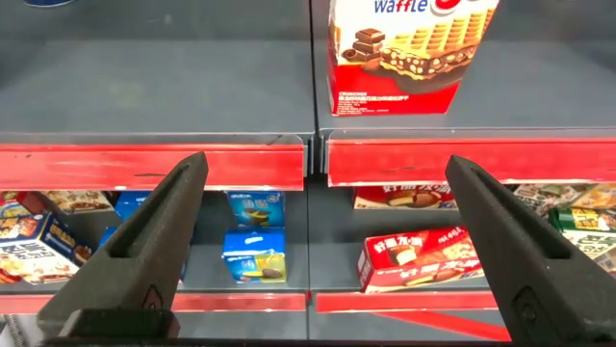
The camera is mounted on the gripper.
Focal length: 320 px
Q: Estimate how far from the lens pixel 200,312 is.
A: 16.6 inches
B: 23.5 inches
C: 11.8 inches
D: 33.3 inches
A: B
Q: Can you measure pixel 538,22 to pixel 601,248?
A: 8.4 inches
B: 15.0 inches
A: B
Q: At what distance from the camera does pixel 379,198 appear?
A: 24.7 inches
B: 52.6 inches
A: A
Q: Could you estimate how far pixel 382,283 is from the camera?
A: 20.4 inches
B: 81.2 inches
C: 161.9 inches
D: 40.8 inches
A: A
